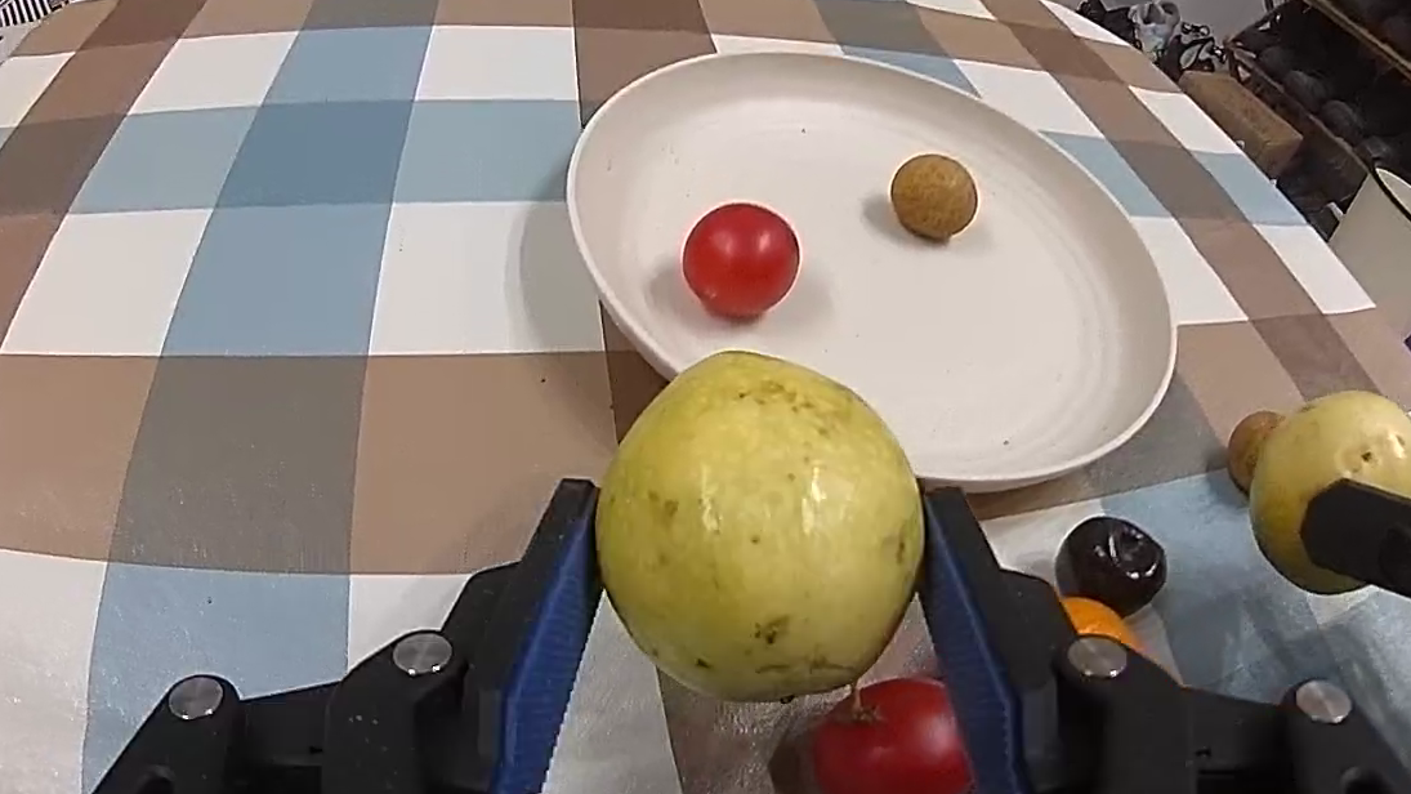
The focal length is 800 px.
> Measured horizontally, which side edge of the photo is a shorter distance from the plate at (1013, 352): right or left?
Right.
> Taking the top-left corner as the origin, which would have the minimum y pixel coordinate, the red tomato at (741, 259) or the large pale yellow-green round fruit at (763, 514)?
The red tomato.
